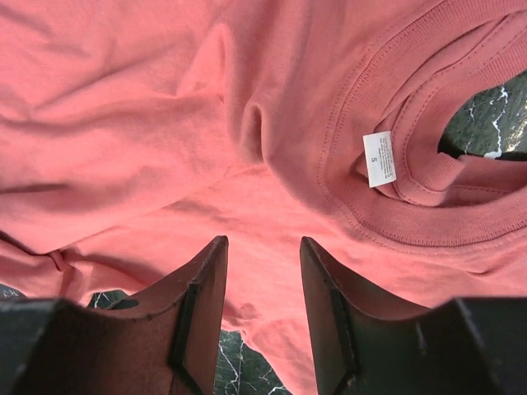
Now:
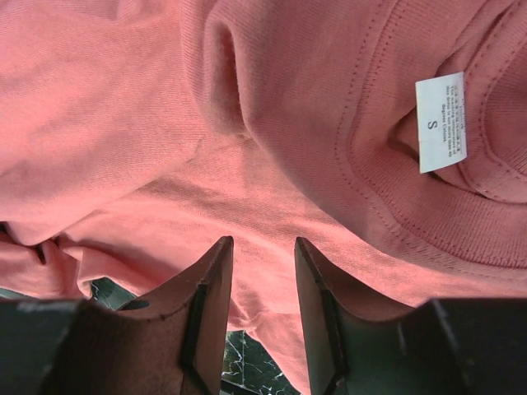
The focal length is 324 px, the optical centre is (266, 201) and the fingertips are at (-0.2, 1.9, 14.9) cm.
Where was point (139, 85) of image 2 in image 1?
[179, 131]
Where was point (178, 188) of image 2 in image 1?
[198, 207]
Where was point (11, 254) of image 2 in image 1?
[25, 261]
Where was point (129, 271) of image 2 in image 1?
[135, 283]
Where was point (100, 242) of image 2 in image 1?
[107, 256]
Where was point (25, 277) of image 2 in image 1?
[37, 280]
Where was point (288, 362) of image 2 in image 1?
[282, 364]
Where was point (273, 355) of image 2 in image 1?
[268, 357]
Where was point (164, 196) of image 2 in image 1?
[186, 213]
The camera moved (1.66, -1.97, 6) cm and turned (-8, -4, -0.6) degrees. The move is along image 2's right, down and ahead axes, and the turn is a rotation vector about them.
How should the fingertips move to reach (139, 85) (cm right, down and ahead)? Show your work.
Match in image 1: (179, 131)
Lens distortion: small
Corrected for the turn = (179, 131) rotated by (8, 4, 0.6) degrees = (201, 83)
Shift in x = 201 - 139 = 62 px
Pixels from centre = 201 - 266 = -65 px
Depth = (focal length * move right - pixels from centre * move ahead) / shift = (324 * 1.66 - (-65) * 6) / 62 = (537.84 - (-390)) / 62 = 927.84 / 62 = 15.0 cm
Right of the camera = (x - centre x) * depth / focal length = (139 - 266) * 15.0 / 324 = -5.9 cm
Down from the camera = (y - centre y) * depth / focal length = (85 - 201) * 15.0 / 324 = -5.4 cm
From the fingertips = (right, down, depth) - fingertips = (-5.9, -5.4, 15.0) - (-0.2, 1.9, 14.9) = (-5.7, -7.3, 0.1) cm
Between the fingers? no
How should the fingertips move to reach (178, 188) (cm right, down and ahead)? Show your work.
Match in image 1: (198, 207)
Lens distortion: small
Corrected for the turn = (198, 207) rotated by (8, 4, 0.6) degrees = (221, 161)
Shift in x = 221 - 178 = 43 px
Pixels from centre = 221 - 266 = -45 px
Depth = (focal length * move right - pixels from centre * move ahead) / shift = (324 * 1.66 - (-45) * 6) / 43 = (537.84 - (-270)) / 43 = 807.84 / 43 = 18.8 cm
Right of the camera = (x - centre x) * depth / focal length = (178 - 266) * 18.8 / 324 = -5.1 cm
Down from the camera = (y - centre y) * depth / focal length = (188 - 201) * 18.8 / 324 = -0.8 cm
From the fingertips = (right, down, depth) - fingertips = (-5.1, -0.8, 18.8) - (-0.2, 1.9, 14.9) = (-4.9, -2.7, 3.9) cm
Between the fingers? no
